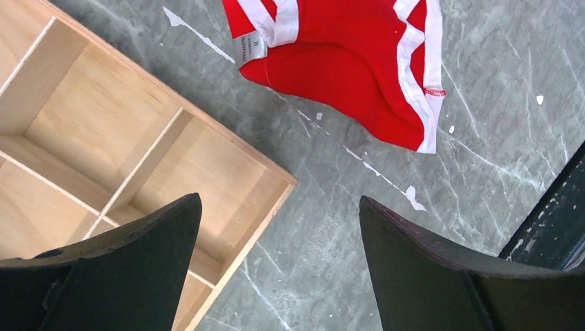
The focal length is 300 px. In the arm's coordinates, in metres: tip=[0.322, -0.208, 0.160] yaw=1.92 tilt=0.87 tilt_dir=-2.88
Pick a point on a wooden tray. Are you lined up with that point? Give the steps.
Wooden tray: at (112, 147)
Going straight down, the gripper lands at: (270, 181)
Offset right in the picture ≈ -0.147 m
Offset up in the picture ≈ 0.030 m
Picture right, in the arm's axes = (cos(yaw), sin(yaw)) = (cos(1.92), sin(1.92)) = (-0.342, 0.940)
Picture up, in the arm's axes = (-sin(yaw), cos(yaw)) = (-0.940, -0.342)
Move = offset right × picture right + offset up × picture up = -0.147 × (-0.342, 0.940) + 0.030 × (-0.940, -0.342) = (0.022, -0.148) m
Target = tip + move = (0.322, -0.208) + (0.022, -0.148) = (0.344, -0.356) m
Distance to move = √(0.022² + (-0.148)²) = 0.150 m
Lined up (within 0.02 m)? 0.150 ≥ 0.02, so no
